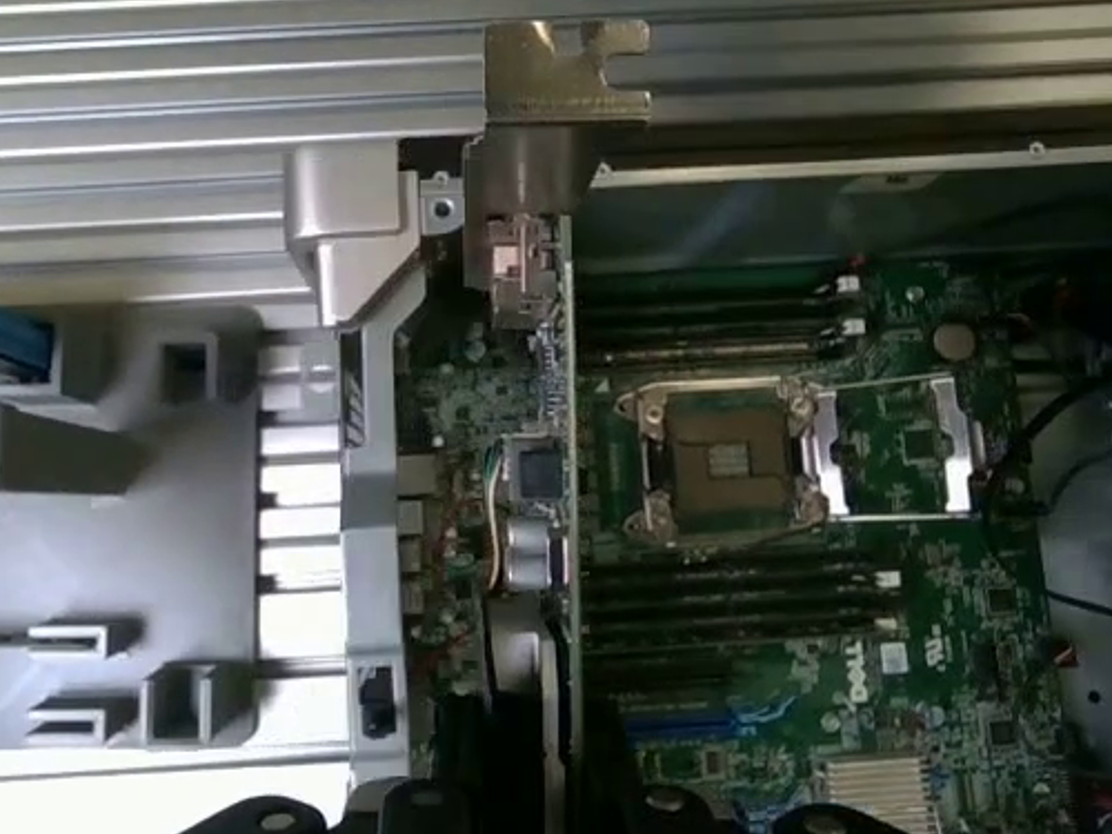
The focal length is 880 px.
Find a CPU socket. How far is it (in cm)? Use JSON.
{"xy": [726, 463], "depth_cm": 40.9}
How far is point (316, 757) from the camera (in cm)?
40.8
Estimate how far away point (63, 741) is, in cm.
38.2
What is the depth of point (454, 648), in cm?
39.7
